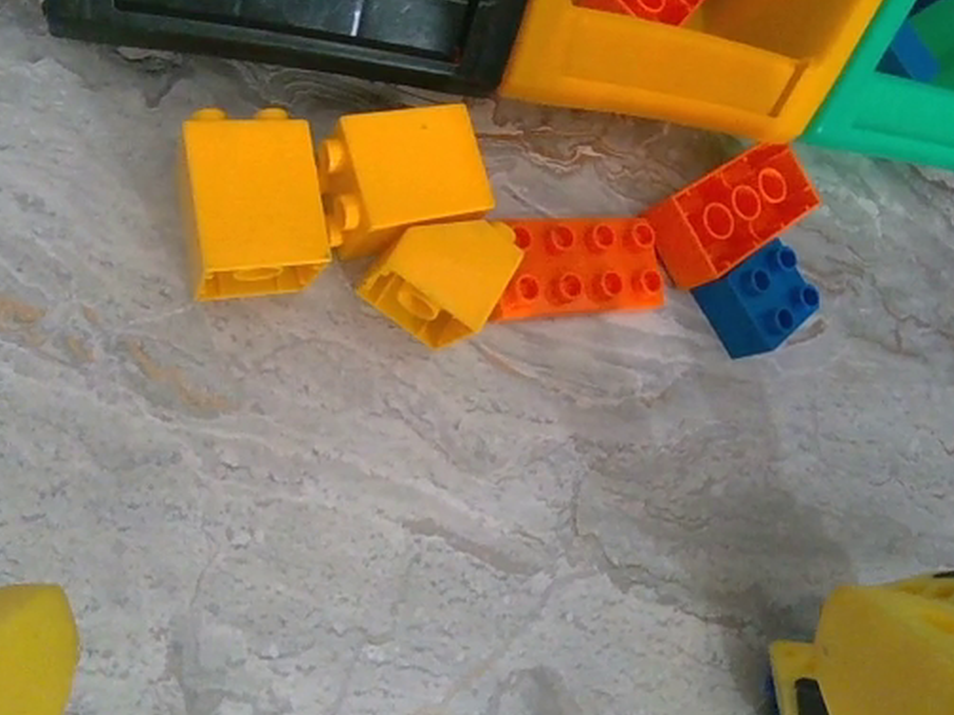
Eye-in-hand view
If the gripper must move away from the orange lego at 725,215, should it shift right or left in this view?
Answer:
left
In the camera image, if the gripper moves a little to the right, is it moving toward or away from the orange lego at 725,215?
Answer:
toward
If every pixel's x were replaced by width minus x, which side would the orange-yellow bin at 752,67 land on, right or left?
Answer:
left
